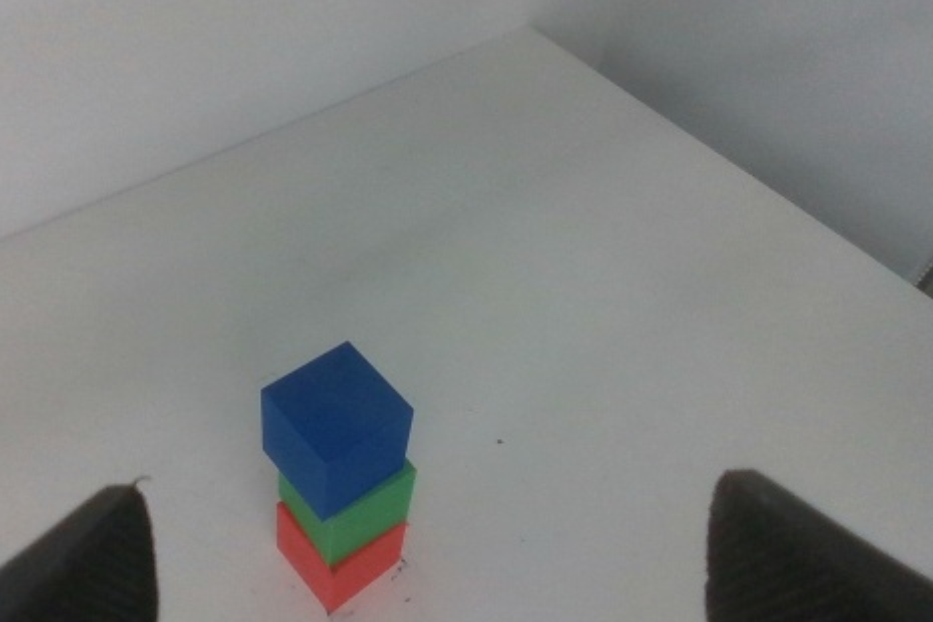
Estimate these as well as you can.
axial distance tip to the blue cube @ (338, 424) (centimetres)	25.7
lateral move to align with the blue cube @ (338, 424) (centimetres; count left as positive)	3.1
